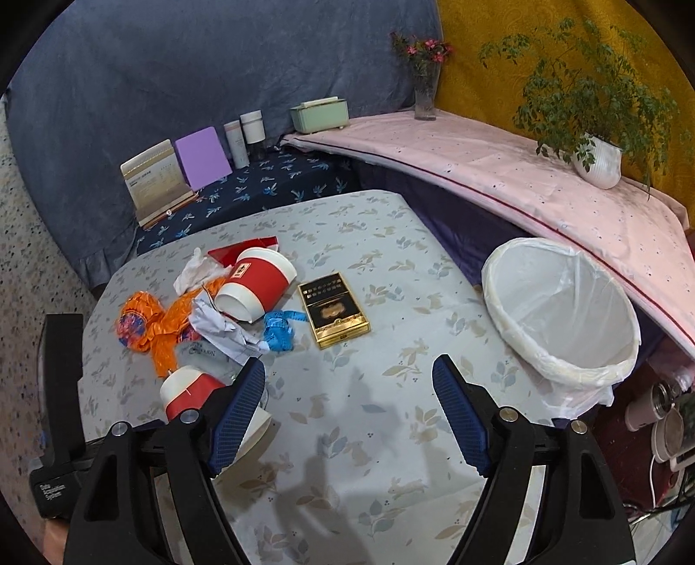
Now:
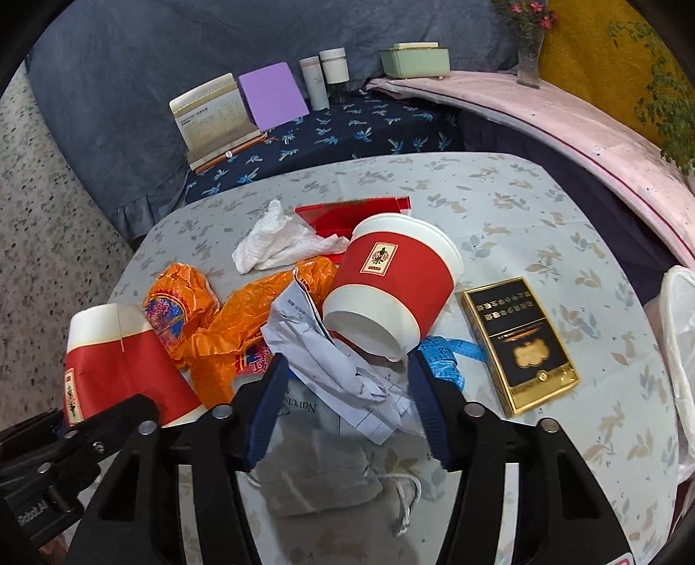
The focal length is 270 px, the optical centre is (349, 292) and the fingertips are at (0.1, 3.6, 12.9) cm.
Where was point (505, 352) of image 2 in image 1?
[315, 312]
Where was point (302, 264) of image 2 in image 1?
[209, 282]
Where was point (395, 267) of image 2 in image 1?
[247, 273]
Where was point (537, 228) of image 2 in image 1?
[368, 241]
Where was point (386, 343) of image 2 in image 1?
[244, 310]
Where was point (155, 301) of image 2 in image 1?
[126, 316]
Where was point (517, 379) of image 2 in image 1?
[321, 324]
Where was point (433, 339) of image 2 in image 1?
[275, 311]
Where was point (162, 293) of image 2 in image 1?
[130, 310]
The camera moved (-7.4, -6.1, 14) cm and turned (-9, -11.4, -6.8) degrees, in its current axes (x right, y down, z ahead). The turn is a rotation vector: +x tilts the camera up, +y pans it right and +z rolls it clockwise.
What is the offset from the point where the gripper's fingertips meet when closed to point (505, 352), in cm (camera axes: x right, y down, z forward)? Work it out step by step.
In image 1: (315, 312)
Lens distortion: too large to triangulate
Estimated depth ≈ 14.2 cm
Right of the camera ≈ 9.5 cm
Down from the camera ≈ 3.7 cm
From the fingertips = (right, down, depth) − fingertips = (9.5, 3.7, 14.2) − (0.1, 3.6, 12.9) = (9.4, 0.1, 1.3) cm
Would the fingertips close on that exact spot? no
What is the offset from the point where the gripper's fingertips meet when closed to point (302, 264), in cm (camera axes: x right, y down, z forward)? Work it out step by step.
In image 1: (209, 282)
Lens distortion: too large to triangulate
Estimated depth ≈ 19.4 cm
Right of the camera = (x − centre x) × depth ÷ focal length = (302 − 349) × 19.4 ÷ 270 = -3.4 cm
Down from the camera = (y − centre y) × depth ÷ focal length = (264 − 292) × 19.4 ÷ 270 = -2.0 cm
From the fingertips = (right, down, depth) − fingertips = (-3.4, -2.0, 19.4) − (0.1, 3.6, 12.9) = (-3.5, -5.6, 6.5) cm
Would the fingertips close on that exact spot? no
